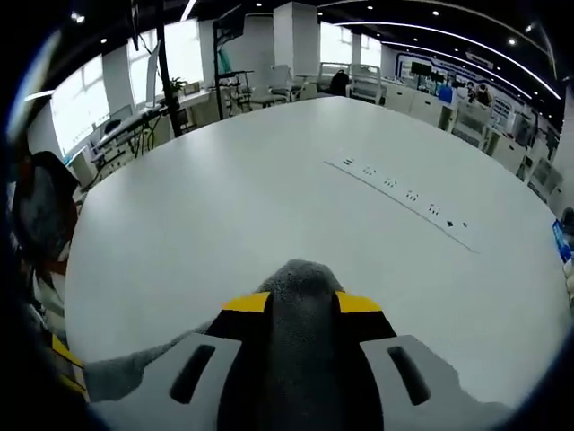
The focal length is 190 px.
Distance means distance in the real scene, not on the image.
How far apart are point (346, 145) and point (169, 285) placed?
1.279 feet

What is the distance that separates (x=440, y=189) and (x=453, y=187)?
0.046 metres

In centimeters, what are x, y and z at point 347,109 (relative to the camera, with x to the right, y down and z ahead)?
(19.1, -38.0, 63.0)

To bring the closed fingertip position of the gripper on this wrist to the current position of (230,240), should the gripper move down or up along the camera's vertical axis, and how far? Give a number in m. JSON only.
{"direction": "up", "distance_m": 0.022}

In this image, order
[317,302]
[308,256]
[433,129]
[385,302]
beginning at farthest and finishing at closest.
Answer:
[433,129] → [308,256] → [385,302] → [317,302]

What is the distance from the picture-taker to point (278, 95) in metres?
2.651

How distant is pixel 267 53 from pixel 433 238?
202.53 inches

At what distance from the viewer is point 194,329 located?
0.126 m

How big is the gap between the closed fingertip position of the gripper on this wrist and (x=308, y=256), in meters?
0.058

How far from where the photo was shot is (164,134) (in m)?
1.666

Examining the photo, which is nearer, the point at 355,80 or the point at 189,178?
the point at 189,178

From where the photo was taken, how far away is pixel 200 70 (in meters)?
2.914

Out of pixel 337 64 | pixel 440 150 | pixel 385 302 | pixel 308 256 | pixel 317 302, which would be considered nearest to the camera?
pixel 317 302

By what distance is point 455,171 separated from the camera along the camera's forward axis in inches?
12.33

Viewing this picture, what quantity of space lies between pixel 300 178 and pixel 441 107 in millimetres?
2348

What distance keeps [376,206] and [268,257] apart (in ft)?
0.499

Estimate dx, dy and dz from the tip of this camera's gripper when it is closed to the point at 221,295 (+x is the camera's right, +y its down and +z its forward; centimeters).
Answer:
(-8.1, 2.4, 2.6)

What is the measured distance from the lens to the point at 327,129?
0.447 metres

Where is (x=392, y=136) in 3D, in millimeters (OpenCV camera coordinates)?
(254, -196, 433)

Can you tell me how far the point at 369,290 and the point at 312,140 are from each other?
1.078 ft

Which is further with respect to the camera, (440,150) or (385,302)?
(440,150)

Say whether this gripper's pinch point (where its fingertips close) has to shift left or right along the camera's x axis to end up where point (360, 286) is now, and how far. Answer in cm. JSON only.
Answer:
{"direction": "right", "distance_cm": 4.7}

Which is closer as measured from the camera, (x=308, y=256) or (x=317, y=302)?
(x=317, y=302)

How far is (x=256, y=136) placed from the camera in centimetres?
42.7

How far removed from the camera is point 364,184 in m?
0.271

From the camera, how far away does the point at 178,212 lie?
0.238 metres

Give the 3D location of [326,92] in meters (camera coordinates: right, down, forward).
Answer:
(0.415, -1.612, 2.251)
